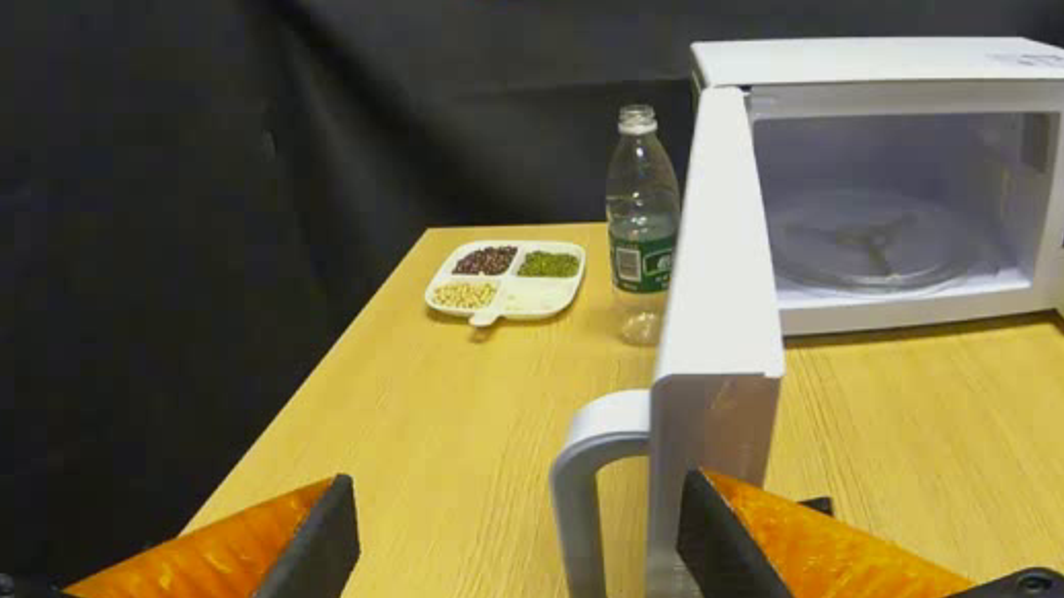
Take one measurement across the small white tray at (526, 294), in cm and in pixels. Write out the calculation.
Physical size ~ 16.5 cm
Edges: (428, 282), (580, 282)
Size in pixels = 580 - 428 = 152 px
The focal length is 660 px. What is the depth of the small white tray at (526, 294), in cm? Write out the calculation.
Depth = focal length * physical size / size in pixels = 660 * 16.5 / 152 = 71.6 cm
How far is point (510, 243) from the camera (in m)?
0.77
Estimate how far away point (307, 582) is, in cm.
10.1
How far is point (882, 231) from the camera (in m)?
0.62
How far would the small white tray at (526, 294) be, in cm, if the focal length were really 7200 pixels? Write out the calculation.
Depth = focal length * physical size / size in pixels = 7200 * 16.5 / 152 = 781.6 cm
